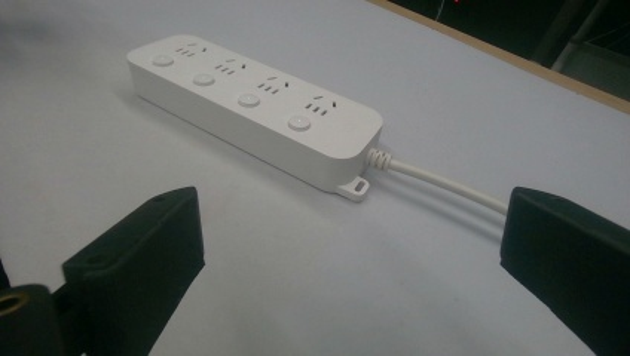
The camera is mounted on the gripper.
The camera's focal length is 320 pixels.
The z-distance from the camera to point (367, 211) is 0.212 metres.
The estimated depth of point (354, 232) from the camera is 0.199 metres.
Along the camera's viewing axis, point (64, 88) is 0.263 metres out.
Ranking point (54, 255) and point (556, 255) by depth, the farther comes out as point (54, 255).
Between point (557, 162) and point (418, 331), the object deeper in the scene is point (557, 162).
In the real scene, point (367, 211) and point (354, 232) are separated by 0.021 metres, point to point.
